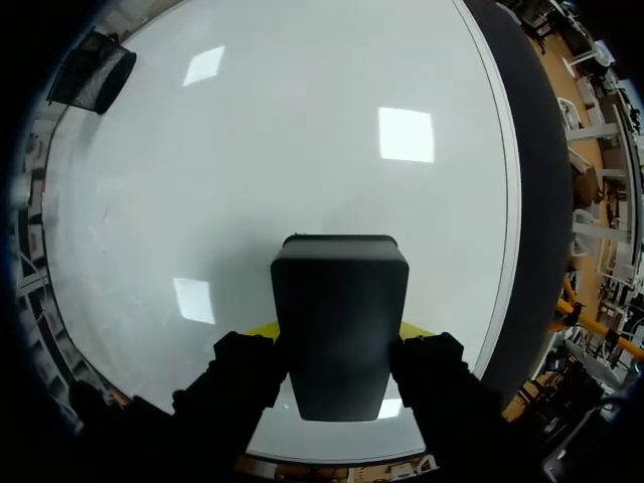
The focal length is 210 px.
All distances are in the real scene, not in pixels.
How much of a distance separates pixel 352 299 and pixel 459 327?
101 mm

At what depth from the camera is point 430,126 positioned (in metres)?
0.100

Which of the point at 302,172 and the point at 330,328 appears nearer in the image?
the point at 330,328

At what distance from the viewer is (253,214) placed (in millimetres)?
108

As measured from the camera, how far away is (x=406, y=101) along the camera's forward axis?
9.8 cm

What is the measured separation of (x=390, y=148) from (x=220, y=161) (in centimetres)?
9.5

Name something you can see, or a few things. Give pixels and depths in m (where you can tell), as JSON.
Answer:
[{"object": "mesh cup", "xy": [95, 67]}, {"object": "eraser", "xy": [339, 302], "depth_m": 0.074}]

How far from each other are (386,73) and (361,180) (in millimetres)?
72

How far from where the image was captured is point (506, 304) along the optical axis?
119mm

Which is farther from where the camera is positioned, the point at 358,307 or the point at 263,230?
the point at 263,230

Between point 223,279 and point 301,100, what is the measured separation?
113 millimetres

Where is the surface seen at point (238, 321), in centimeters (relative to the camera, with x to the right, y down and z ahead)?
(-6.1, 5.1, 11.8)

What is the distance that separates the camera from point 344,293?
0.073 metres

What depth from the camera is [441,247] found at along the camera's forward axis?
111 millimetres

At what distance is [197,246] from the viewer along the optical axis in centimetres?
11.0

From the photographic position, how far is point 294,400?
130 mm

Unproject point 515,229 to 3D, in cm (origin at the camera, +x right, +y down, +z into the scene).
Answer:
(12.9, -0.8, 11.0)
